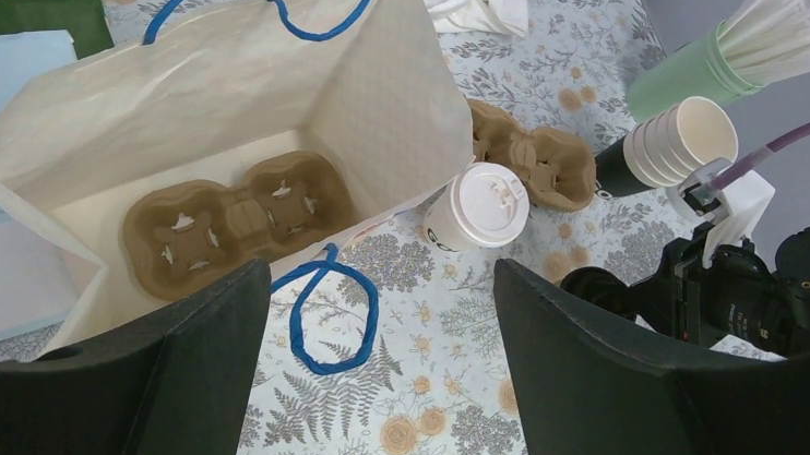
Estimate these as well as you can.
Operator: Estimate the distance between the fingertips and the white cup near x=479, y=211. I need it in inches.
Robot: 13.0
